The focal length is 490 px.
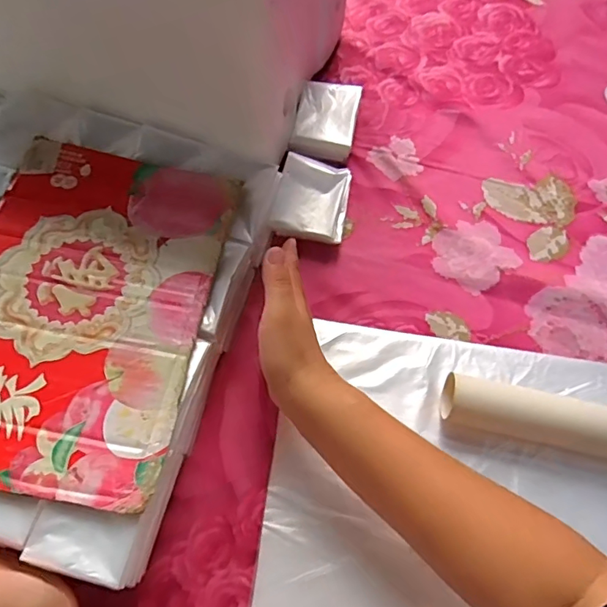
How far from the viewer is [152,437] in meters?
0.335

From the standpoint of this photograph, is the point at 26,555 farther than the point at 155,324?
No

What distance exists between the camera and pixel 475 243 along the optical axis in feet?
1.585

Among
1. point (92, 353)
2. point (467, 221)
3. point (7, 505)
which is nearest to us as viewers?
point (7, 505)

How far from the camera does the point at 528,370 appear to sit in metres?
0.425

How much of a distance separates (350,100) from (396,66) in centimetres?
11.4

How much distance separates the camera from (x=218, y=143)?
17.71 inches

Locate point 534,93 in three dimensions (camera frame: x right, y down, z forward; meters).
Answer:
(0.275, -0.250, 0.578)

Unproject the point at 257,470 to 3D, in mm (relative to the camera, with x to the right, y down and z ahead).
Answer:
(-36, 132, 386)

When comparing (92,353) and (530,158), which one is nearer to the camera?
(92,353)

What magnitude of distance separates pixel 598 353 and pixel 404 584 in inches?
10.39

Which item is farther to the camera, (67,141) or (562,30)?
(562,30)

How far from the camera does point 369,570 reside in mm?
357

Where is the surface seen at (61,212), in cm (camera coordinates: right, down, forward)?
(-20.3, -7.7, 41.4)

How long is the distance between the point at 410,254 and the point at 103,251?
27.9cm

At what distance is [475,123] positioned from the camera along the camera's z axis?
21.67 inches

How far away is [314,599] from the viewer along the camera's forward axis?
1.141 feet

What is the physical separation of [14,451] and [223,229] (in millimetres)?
222

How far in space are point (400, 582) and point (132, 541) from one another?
190mm

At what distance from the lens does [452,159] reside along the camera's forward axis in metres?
0.531

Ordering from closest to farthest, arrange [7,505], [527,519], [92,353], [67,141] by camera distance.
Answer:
1. [527,519]
2. [7,505]
3. [92,353]
4. [67,141]

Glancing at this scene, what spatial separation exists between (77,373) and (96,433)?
48 millimetres

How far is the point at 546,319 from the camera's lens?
1.482 ft
